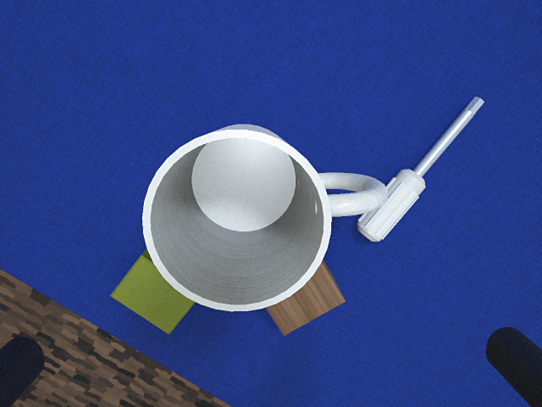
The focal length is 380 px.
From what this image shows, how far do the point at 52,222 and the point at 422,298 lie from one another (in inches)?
10.40

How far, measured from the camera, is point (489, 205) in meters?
0.267

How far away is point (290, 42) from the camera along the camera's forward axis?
0.780 feet

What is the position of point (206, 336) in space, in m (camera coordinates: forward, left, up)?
(0.280, 0.047, -0.097)

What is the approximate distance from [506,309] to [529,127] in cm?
13.3

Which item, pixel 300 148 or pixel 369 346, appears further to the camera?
pixel 369 346

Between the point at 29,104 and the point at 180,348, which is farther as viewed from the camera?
the point at 180,348

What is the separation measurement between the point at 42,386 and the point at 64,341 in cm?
16.3

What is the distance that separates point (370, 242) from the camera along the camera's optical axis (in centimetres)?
26.9

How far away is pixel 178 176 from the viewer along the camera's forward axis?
0.193 m

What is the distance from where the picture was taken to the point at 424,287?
10.98 inches

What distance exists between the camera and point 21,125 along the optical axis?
9.50 inches

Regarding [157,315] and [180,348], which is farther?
[180,348]

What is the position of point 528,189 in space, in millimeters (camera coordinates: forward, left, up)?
(266, -179, 10)

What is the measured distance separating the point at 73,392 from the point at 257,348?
110.1 centimetres

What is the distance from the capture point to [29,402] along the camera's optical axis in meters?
1.118

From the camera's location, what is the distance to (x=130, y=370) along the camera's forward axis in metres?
1.110
